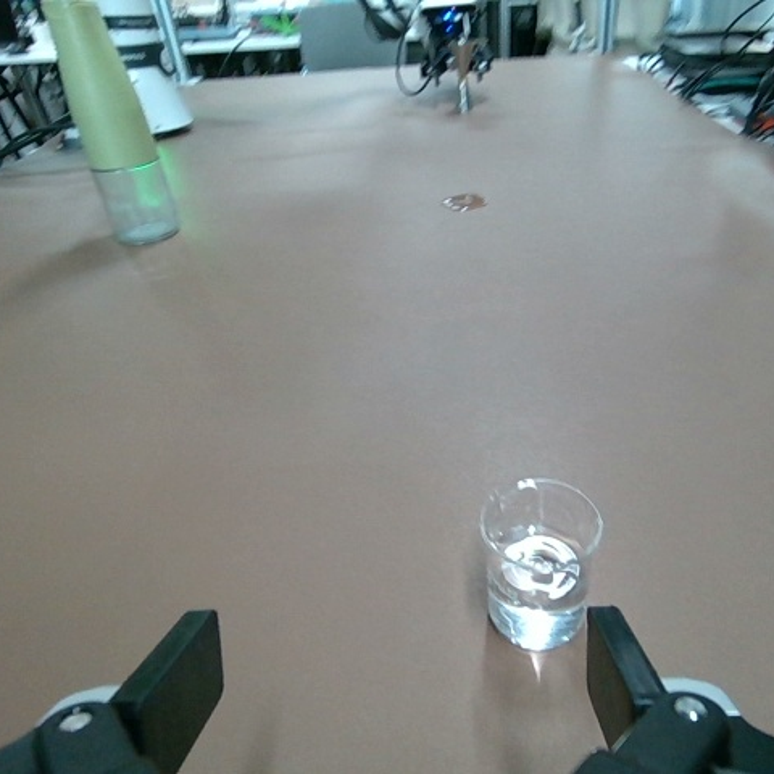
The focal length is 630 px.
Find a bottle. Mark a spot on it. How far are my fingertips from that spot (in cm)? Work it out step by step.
Where the fingertips would meet: pixel (406, 616), depth ≈ 16.4 cm
Bottle: pixel (105, 105), depth ≈ 62.4 cm
Forward = object depth - fingertip depth = 62.4 - 16.4 = 46.0 cm
Right of the fingertips ≈ -33.4 cm
Down from the fingertips ≈ -34.6 cm
Total distance = √(forward² + right² + down²) = √(46.0² + (-33.4)² + (-34.6)²) = 66.5 cm
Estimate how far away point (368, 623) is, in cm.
29.0
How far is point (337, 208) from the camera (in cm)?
77.3
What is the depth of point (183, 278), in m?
0.624
